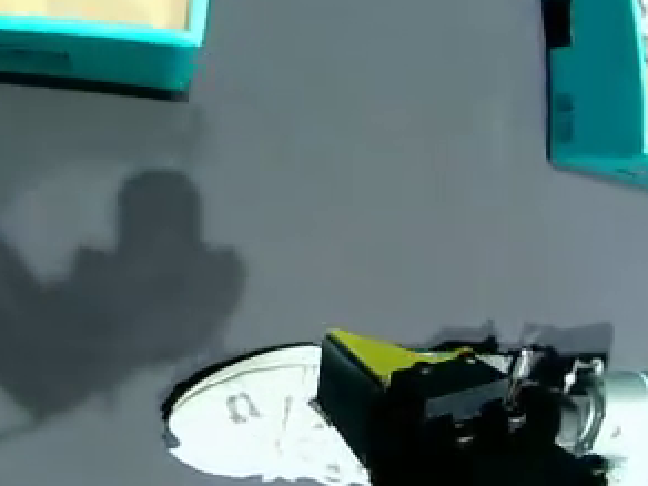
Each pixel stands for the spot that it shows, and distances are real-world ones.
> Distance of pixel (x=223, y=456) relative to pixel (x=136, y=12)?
approx. 369 millimetres
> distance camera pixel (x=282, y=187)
approx. 388 millimetres
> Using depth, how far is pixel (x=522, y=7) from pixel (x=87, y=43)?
approx. 461 millimetres
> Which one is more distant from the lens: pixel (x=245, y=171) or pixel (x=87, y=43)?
pixel (x=245, y=171)
